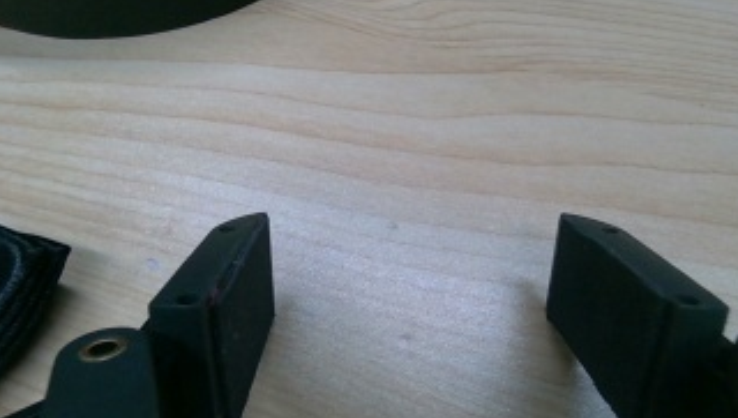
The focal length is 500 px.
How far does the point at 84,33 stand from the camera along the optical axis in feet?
0.489

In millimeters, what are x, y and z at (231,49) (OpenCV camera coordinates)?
(-40, -46, 148)

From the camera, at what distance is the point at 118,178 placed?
125 millimetres

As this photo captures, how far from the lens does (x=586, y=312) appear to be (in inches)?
3.19

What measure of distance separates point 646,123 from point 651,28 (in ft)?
0.128

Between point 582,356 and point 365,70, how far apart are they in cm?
9.6

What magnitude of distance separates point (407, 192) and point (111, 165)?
75 mm

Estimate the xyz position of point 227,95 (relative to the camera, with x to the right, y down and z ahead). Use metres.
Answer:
(-0.039, -0.031, 0.139)

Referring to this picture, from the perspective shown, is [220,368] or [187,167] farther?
[187,167]

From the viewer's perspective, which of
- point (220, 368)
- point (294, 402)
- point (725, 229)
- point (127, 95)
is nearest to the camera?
point (220, 368)

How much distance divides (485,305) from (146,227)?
0.080 metres

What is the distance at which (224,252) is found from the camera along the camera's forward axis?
0.255ft

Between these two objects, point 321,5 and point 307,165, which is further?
point 321,5

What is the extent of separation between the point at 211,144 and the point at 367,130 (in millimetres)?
41

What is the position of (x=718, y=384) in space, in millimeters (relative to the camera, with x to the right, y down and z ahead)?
(45, 23, 63)

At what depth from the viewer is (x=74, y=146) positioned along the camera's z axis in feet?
0.426

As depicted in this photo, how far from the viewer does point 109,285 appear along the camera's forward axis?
11.0 cm

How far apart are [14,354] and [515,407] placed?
0.332ft

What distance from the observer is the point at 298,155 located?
0.129 m

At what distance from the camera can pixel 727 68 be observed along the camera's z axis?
0.146 meters

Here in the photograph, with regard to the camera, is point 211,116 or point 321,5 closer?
point 211,116

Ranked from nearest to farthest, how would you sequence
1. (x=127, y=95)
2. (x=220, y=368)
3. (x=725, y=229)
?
(x=220, y=368)
(x=725, y=229)
(x=127, y=95)

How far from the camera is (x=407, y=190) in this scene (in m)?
0.124
